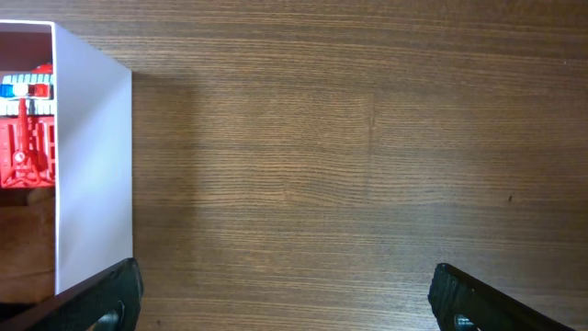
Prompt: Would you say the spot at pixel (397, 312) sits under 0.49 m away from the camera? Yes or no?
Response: Yes

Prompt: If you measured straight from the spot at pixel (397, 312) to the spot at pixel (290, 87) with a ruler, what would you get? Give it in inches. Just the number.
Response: 9.0

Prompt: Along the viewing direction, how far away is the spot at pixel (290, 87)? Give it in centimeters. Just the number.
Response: 26.9

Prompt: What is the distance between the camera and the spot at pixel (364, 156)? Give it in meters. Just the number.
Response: 0.271

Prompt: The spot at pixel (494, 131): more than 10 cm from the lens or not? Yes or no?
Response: Yes

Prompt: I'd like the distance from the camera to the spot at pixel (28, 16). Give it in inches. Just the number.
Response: 10.3

